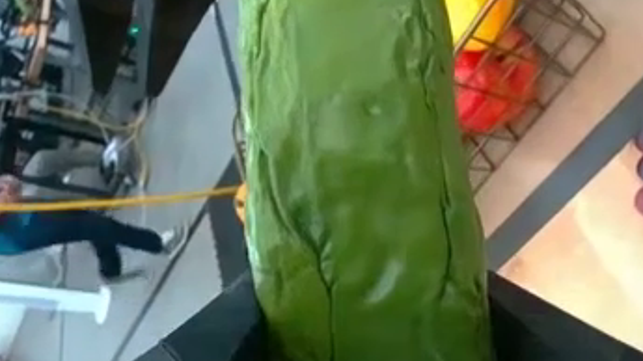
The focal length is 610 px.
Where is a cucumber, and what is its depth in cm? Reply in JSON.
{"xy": [364, 227], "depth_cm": 7.9}
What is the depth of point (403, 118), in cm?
7.9
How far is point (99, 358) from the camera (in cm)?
432.1
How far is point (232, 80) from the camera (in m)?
3.294
